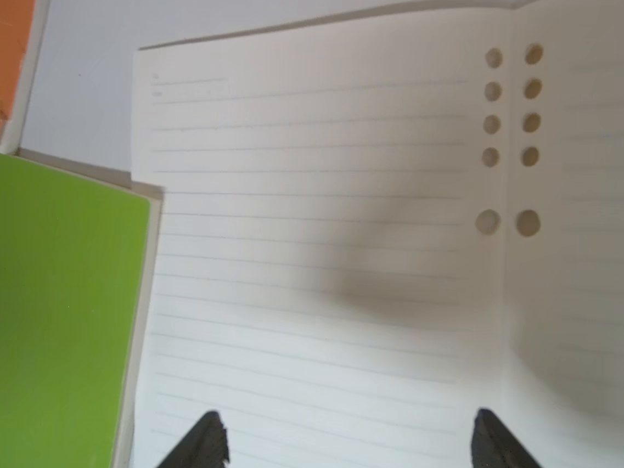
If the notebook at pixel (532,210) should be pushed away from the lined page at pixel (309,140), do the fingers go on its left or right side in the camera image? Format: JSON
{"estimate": "left"}
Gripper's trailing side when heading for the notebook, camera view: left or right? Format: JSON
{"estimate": "left"}
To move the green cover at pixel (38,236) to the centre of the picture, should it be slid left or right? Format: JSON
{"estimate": "right"}
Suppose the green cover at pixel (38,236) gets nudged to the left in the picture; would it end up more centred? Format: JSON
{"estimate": "no"}
